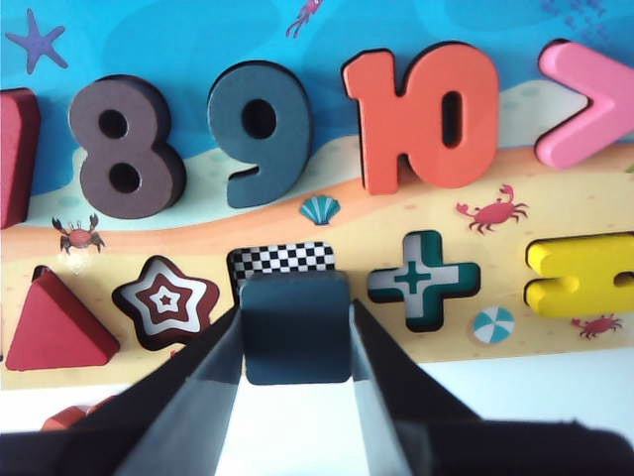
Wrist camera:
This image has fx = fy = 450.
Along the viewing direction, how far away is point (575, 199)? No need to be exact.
Depth: 14 cm.
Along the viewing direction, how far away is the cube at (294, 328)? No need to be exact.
Depth: 12 cm.
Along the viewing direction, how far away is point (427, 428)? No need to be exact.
Depth: 4 cm.
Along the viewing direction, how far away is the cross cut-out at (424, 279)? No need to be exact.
Depth: 15 cm.
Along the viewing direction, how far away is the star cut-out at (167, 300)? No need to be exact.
Depth: 16 cm.
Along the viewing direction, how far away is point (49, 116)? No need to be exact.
Depth: 14 cm.
